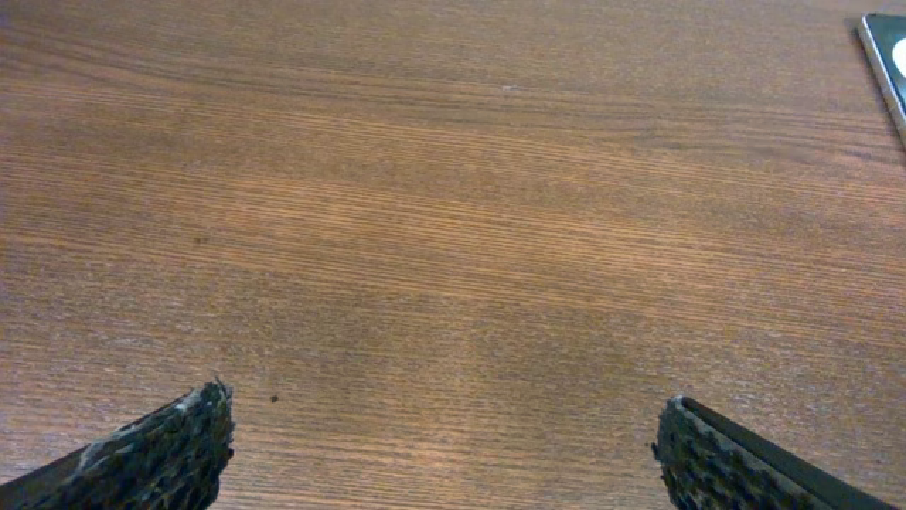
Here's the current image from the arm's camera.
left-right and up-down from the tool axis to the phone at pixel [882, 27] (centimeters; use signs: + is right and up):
[27.9, 7.4]
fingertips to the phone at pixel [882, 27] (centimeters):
39.0
